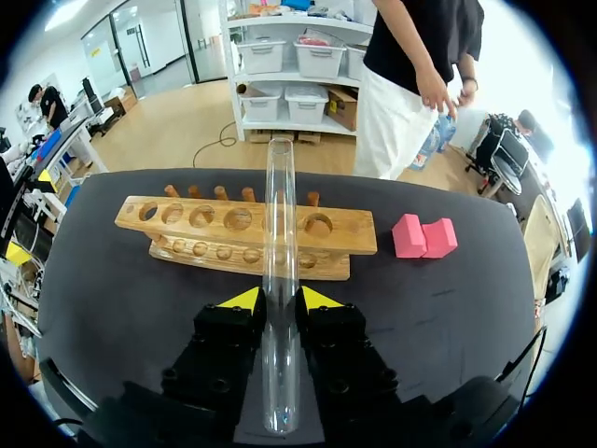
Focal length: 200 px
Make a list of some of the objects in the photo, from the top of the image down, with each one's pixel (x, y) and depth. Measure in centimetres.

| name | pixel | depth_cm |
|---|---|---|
| white plastic bin | [263, 55] | 90.4 |
| white plastic bin | [353, 55] | 83.7 |
| white plastic bin | [314, 61] | 88.0 |
| white shelf | [290, 72] | 102.3 |
| white plastic bin | [306, 104] | 121.1 |
| cardboard box | [341, 107] | 124.8 |
| white plastic bin | [265, 107] | 127.6 |
| white shelf | [284, 122] | 137.3 |
| cardboard box | [289, 135] | 149.4 |
| cardboard box | [261, 136] | 150.9 |
| cardboard box | [313, 137] | 146.1 |
| wooden test tube rack | [220, 234] | 13.8 |
| pink block | [408, 235] | 19.6 |
| pink block | [440, 236] | 19.3 |

